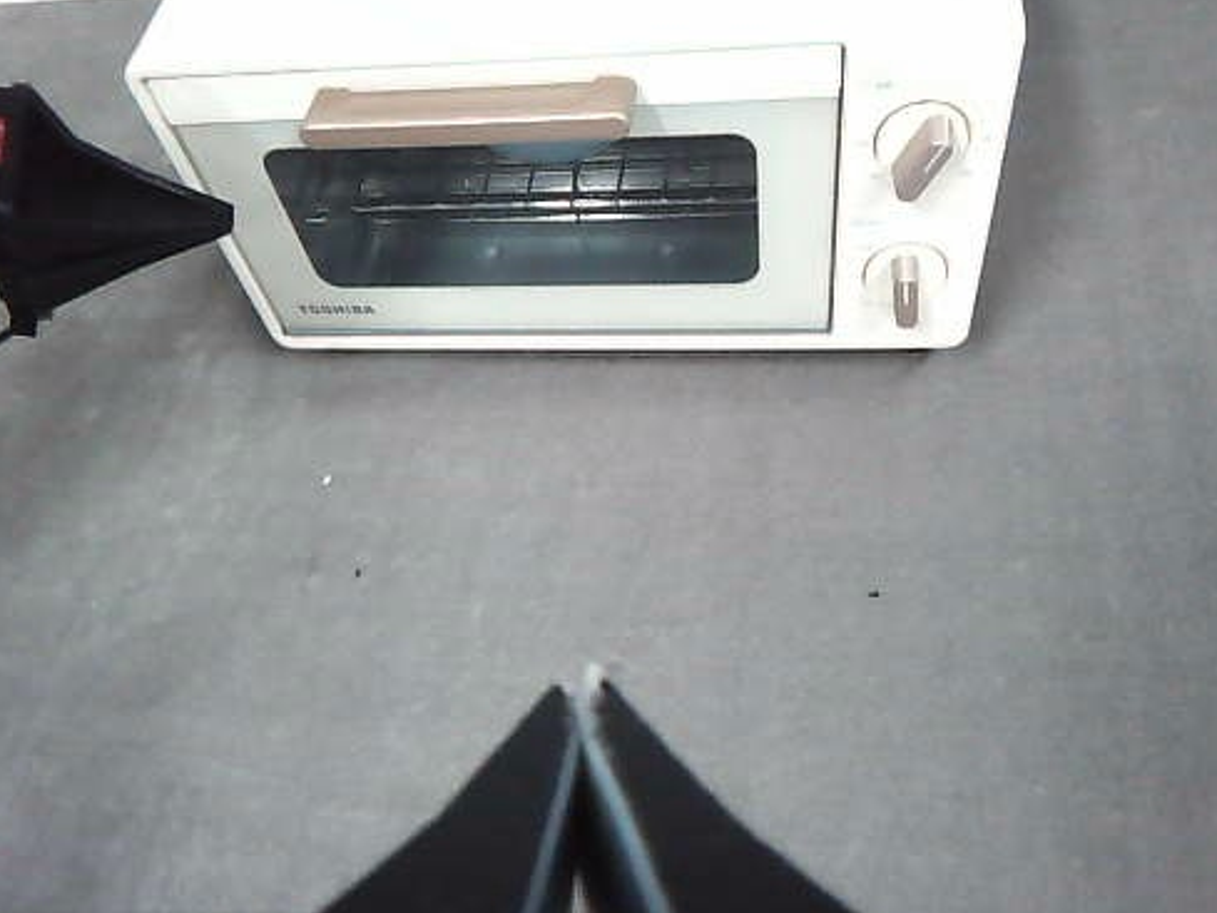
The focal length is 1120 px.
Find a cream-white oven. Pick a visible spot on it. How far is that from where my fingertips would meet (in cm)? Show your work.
Where the fingertips would meet: at (588, 710), depth ≈ 13.4 cm
Cream-white oven: at (710, 135), depth ≈ 46.8 cm
Ahead = object depth − fingertip depth = 46.8 − 13.4 = 33.4 cm
Right of the fingertips ≈ 5.0 cm
Down from the fingertips ≈ -17.5 cm
Straight-line distance = √(ahead² + right² + down²) = √(33.4² + 5.0² + (-17.5)²) = 38.0 cm
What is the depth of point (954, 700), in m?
0.483
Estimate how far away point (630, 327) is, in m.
0.575
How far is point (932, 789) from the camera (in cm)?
46.3
